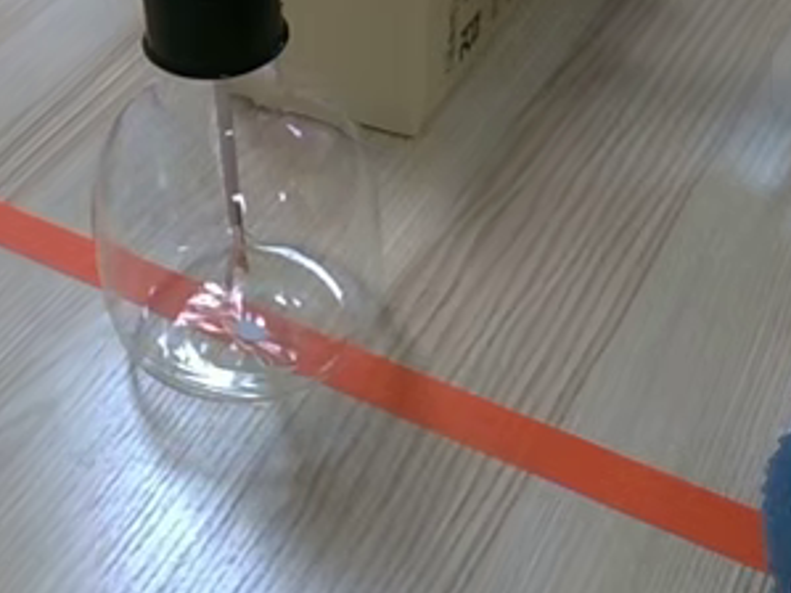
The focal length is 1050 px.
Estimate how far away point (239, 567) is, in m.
0.32
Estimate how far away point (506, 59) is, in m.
0.46
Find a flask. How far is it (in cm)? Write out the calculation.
Location: (239, 236)
Edges: (115, 128), (353, 128)
Apparent span = 353 - 115 = 238 px
True span ≈ 7.2 cm
Depth = focal length * true span / apparent span = 1050 * 7.2 / 238 = 31.8 cm
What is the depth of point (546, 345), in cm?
35.9
